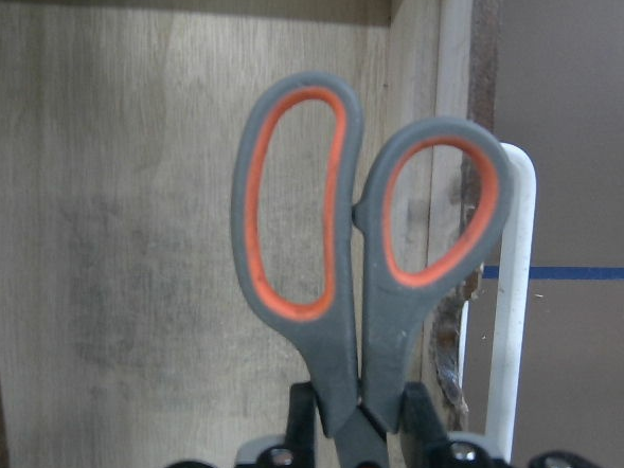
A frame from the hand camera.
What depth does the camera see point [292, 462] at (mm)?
Approximately 111 millimetres.
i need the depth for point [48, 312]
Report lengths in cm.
Approximately 22.2 centimetres.
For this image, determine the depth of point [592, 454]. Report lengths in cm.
Approximately 39.1 centimetres.
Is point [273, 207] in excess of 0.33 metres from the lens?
No.
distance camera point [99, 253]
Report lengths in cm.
Approximately 22.2 centimetres.
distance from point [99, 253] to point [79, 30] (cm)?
Approximately 9.6 centimetres.
